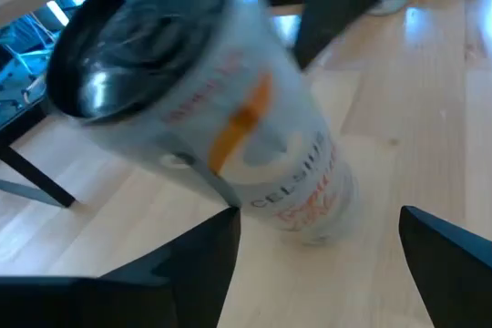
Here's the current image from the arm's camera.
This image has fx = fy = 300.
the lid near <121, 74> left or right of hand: left
